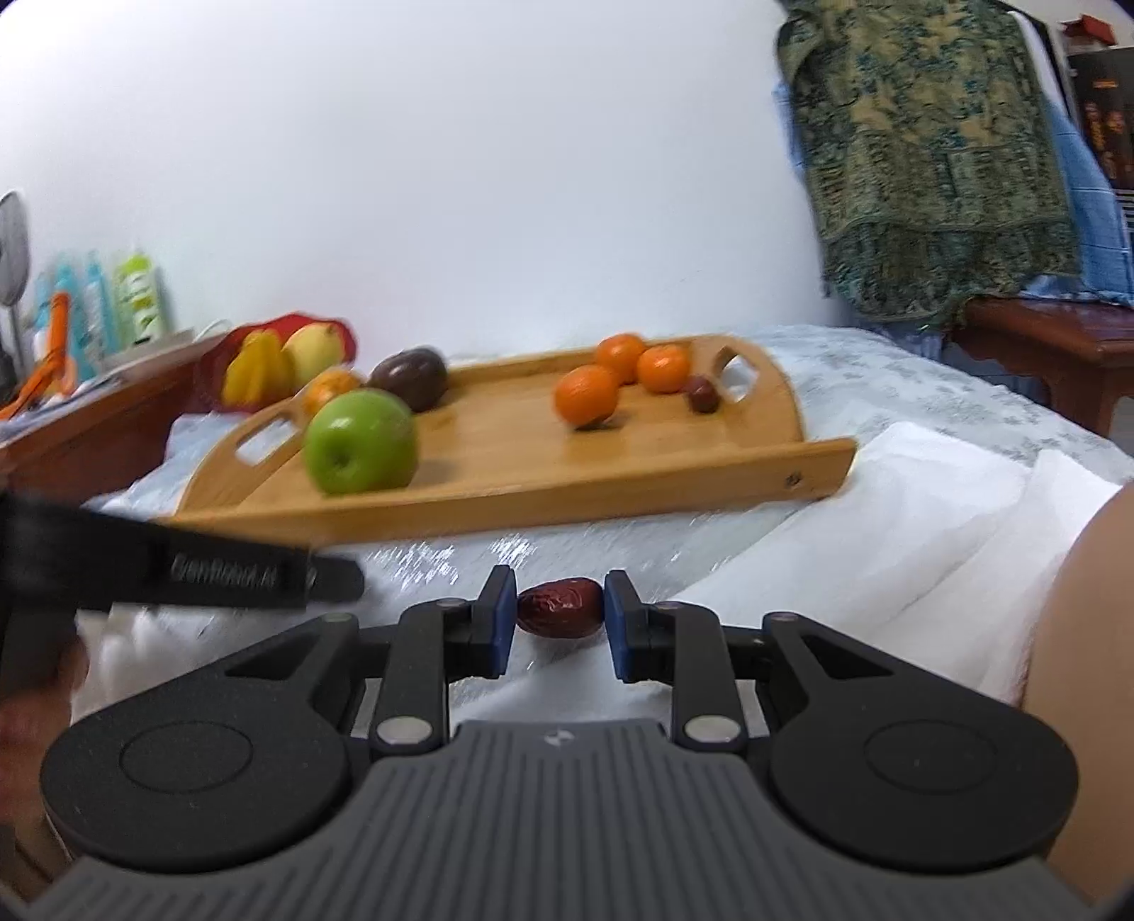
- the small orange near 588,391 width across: 3.8cm
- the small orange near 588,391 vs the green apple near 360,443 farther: the small orange
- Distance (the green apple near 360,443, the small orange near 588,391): 13.1cm
